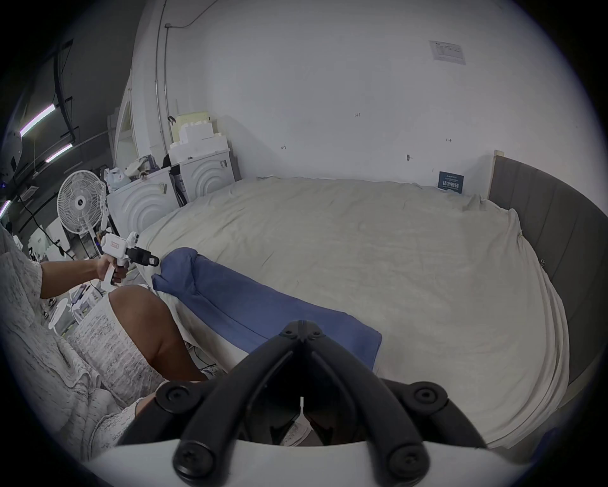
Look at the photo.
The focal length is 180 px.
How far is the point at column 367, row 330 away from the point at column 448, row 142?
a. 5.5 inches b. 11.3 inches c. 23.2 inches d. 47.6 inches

d

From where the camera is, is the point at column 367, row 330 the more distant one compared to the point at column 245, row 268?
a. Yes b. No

b

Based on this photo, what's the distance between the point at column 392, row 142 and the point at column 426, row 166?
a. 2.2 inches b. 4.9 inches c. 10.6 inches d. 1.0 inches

c

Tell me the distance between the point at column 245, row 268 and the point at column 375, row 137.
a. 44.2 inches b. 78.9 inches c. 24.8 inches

a

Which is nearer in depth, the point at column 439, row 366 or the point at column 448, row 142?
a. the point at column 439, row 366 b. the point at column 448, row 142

a

